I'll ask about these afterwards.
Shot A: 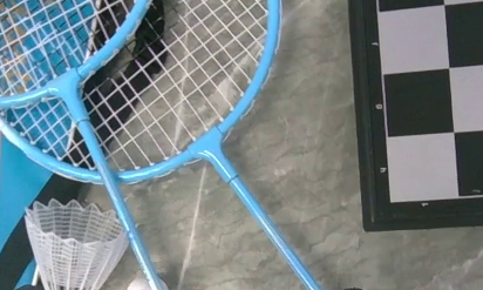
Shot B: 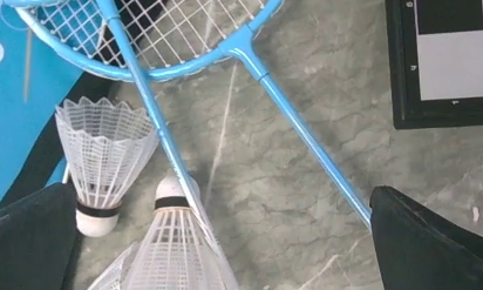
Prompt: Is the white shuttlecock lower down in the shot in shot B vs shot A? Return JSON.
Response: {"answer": "no"}

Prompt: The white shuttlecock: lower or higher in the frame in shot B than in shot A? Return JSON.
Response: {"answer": "higher"}

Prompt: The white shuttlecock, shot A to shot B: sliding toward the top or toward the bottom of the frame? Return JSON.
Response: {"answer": "toward the top"}

